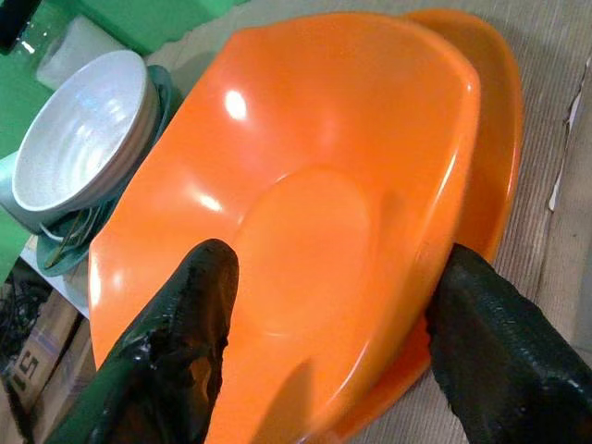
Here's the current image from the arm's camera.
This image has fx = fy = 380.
the surface at x=163, y=125 depth (from camera) (millimeters) = 304
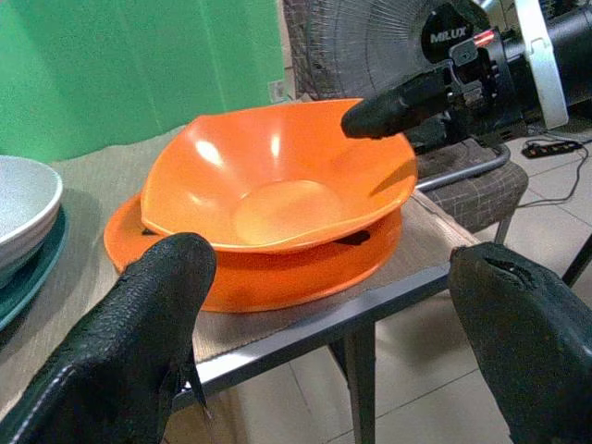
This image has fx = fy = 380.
the surface at x=196, y=184 depth (from camera) (millimeters) = 297
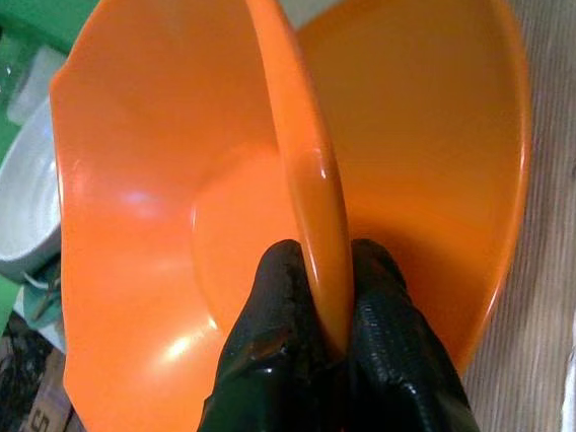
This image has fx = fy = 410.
the surface at x=93, y=259 depth (from camera) (millimeters) = 201
